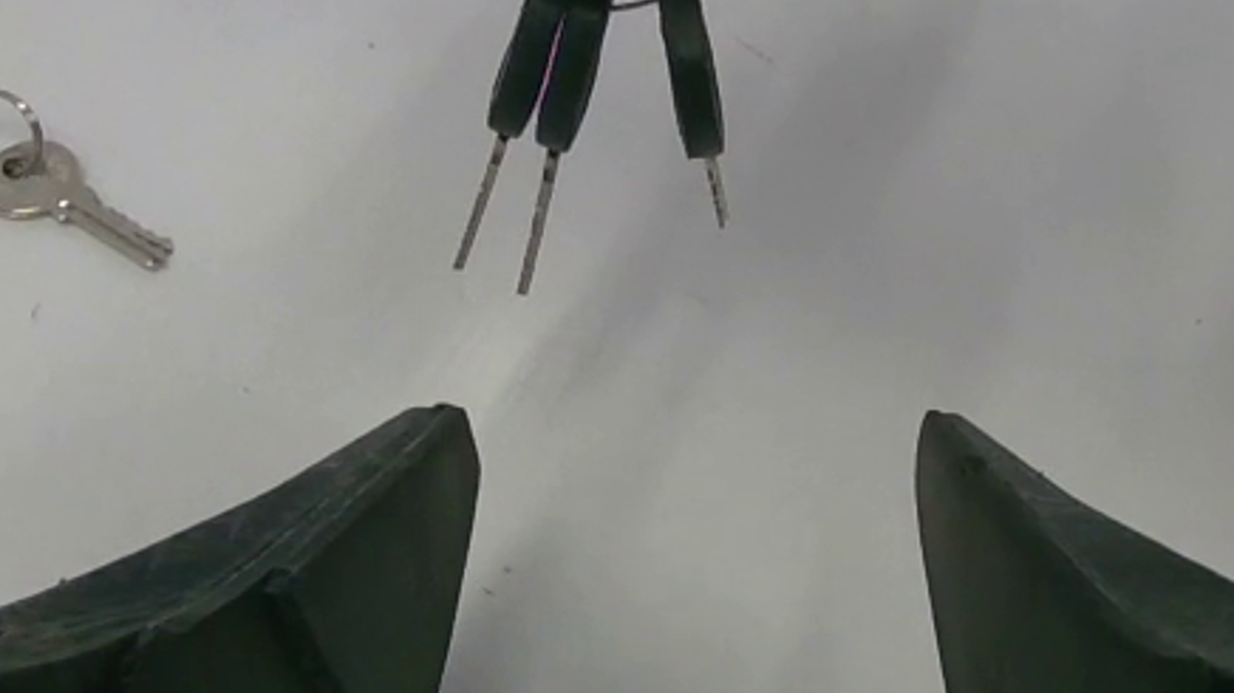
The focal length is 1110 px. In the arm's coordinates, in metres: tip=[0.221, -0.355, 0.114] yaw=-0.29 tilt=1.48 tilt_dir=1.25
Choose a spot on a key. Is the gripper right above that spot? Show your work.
Key: at (29, 182)
Spot straight below the gripper: (554, 643)
Error right in the image ≈ -0.129 m
Error up in the image ≈ 0.088 m
Image right, in the arm's axes = (cos(yaw), sin(yaw)) = (cos(-0.29), sin(-0.29)) = (0.958, -0.286)
Image up, in the arm's axes = (-sin(yaw), cos(yaw)) = (0.286, 0.958)
Move = error right × image right + error up × image up = -0.129 × (0.958, -0.286) + 0.088 × (0.286, 0.958) = (-0.098, 0.121) m
Target = tip + move = (0.221, -0.355) + (-0.098, 0.121) = (0.123, -0.234) m
Distance to move = √((-0.098)² + 0.121²) = 0.156 m
Lined up (within 0.02 m)? 0.156 ≥ 0.02, so no
